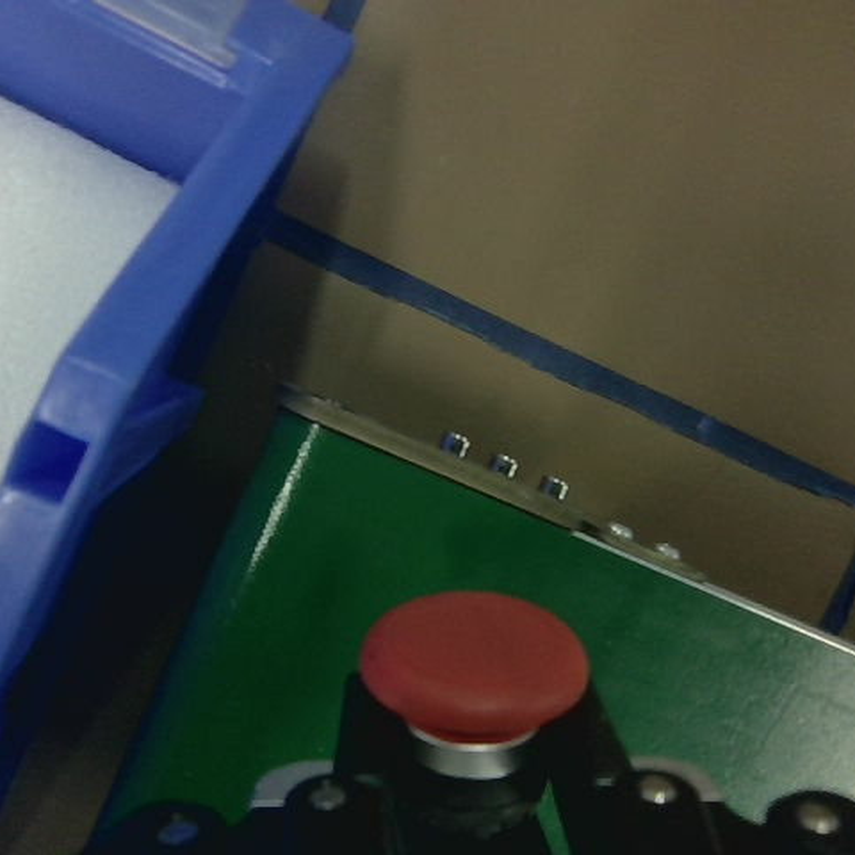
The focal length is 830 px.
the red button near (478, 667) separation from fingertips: 2 centimeters
